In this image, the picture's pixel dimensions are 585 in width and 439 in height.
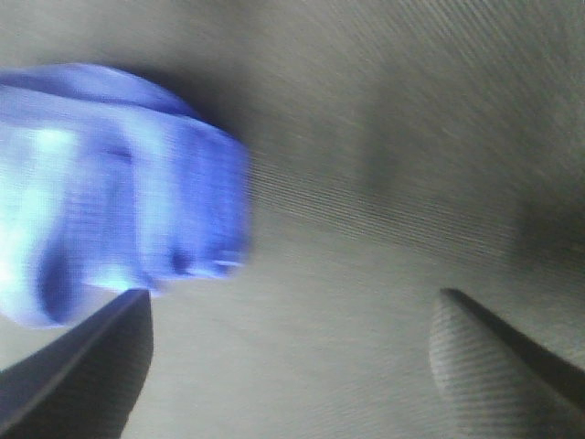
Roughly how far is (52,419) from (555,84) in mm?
145

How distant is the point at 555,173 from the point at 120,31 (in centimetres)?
20.8

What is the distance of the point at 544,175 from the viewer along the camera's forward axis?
0.458 feet

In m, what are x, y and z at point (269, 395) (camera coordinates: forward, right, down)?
(0.231, -0.012, 0.096)

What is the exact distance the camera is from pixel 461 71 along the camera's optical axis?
5.78 inches

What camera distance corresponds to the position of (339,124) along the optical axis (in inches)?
6.89

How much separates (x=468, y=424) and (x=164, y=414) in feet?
0.793

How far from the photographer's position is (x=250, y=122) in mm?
200

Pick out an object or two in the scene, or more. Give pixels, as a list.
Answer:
- towel [110,183]

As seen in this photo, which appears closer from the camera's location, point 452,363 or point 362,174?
point 452,363

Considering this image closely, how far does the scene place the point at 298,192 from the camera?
0.634 ft

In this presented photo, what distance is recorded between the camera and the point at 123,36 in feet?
0.770

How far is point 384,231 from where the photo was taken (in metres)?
0.174

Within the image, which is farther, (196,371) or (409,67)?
(196,371)

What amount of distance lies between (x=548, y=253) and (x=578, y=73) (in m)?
0.054

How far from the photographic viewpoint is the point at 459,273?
0.528 feet

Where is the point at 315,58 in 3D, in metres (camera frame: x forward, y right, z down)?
(0.175, 0.009, -0.055)

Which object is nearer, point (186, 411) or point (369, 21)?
point (369, 21)
